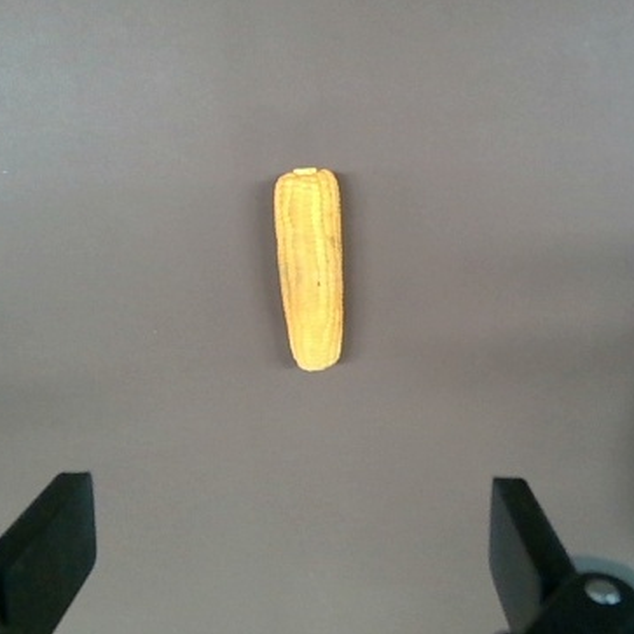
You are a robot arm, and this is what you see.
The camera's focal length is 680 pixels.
Q: How far in front of the end effector tip, along its axis, is the corn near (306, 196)?
A: 13.3 inches.
Q: Hey, is the hand aimed at the corn to within about 1.6 inches? (Y/N)
A: N.
